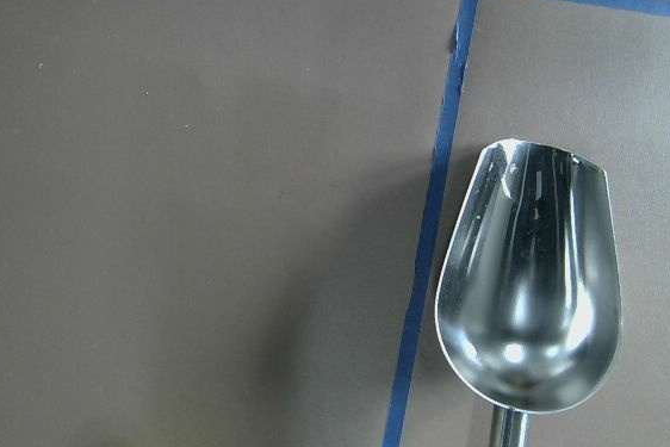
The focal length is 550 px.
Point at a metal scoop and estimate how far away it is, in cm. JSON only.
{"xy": [532, 278], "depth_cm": 30.8}
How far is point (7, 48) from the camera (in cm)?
35.0
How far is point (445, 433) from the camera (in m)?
0.331
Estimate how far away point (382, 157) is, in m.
0.335
